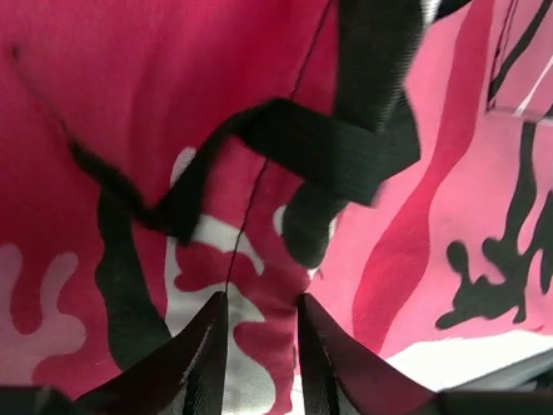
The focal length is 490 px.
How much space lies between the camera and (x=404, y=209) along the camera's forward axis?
0.20 metres

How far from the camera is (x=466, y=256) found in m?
0.22

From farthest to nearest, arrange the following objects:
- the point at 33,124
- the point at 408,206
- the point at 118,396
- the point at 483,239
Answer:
1. the point at 483,239
2. the point at 408,206
3. the point at 33,124
4. the point at 118,396

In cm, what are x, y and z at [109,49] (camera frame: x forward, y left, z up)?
(11.0, 3.7, 3.5)

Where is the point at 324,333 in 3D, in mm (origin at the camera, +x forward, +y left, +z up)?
(107, -11, -28)

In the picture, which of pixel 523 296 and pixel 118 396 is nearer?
pixel 118 396

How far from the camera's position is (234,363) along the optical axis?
14.2 cm

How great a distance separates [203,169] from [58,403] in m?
0.09

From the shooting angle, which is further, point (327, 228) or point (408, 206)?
point (408, 206)

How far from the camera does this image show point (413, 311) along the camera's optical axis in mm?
206

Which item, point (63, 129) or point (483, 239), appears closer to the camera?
point (63, 129)

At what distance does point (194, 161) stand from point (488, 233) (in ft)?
0.52

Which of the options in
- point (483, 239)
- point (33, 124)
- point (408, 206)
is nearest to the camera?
point (33, 124)

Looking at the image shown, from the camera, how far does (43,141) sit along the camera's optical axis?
10.8 centimetres

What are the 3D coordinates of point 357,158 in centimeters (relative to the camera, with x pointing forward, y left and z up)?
(11.3, -1.8, 1.1)

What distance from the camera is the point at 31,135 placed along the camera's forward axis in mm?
106

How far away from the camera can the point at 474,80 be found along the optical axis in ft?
0.64

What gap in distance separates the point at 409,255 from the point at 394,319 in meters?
0.03

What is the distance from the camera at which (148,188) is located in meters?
0.12

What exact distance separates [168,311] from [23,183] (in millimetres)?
51

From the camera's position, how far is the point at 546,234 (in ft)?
0.83

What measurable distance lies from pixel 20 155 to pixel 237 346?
0.08 meters

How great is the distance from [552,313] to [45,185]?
0.853 feet
